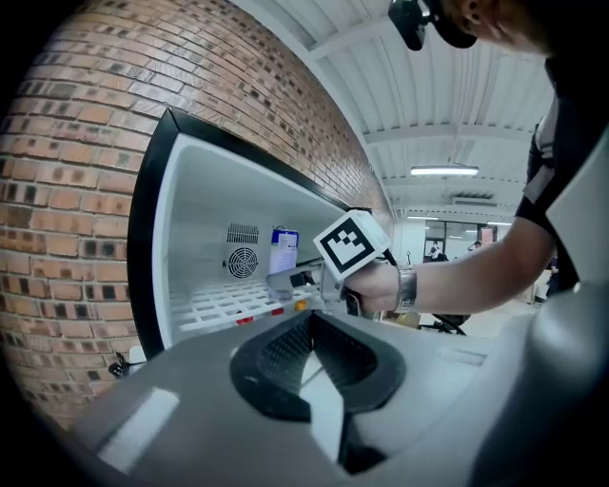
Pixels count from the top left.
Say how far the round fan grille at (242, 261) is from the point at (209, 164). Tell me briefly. I'd say 0.266 m.
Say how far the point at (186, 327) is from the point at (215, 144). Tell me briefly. I'd say 0.205 m.
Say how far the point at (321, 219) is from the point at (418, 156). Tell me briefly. I'd say 3.063 m.
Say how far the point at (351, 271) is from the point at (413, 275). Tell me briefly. I'd say 0.097 m.
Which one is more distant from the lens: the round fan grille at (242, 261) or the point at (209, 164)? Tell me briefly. Farther: the round fan grille at (242, 261)
